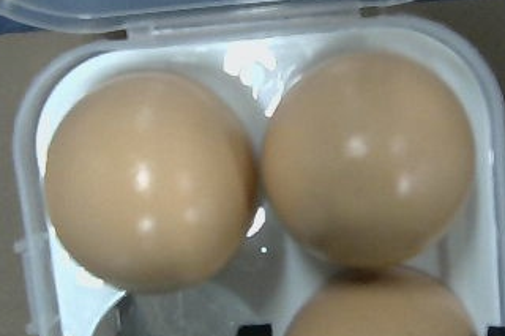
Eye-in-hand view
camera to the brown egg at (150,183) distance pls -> It's 13.4 cm away.
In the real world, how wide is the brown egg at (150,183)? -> The brown egg at (150,183): about 4.0 cm.
